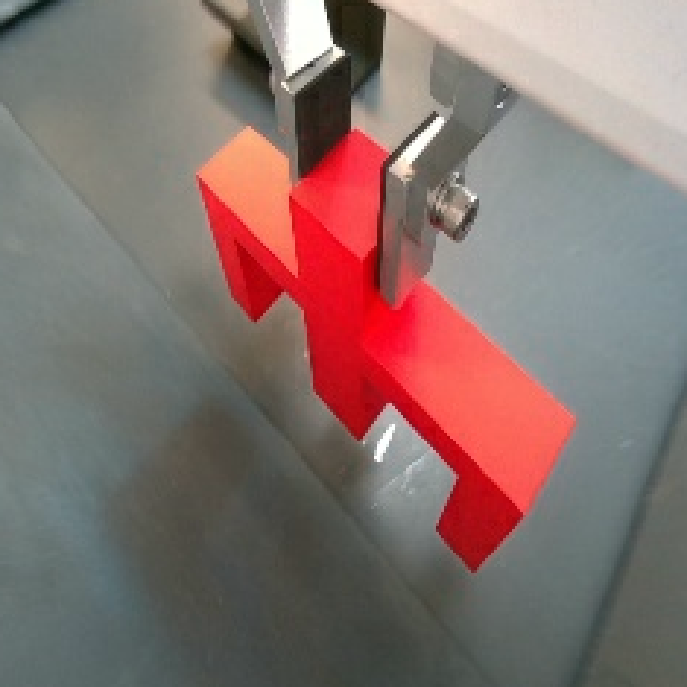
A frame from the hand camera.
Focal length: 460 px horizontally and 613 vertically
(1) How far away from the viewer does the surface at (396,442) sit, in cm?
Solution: 25.7 cm.
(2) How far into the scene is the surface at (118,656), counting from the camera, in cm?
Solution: 12.9 cm.
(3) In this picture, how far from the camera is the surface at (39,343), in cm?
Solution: 19.4 cm.
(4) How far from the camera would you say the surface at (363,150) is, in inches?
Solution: 6.0 in.
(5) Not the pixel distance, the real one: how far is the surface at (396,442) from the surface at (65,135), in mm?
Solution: 306 mm.
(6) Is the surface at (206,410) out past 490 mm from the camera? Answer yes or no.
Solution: No.
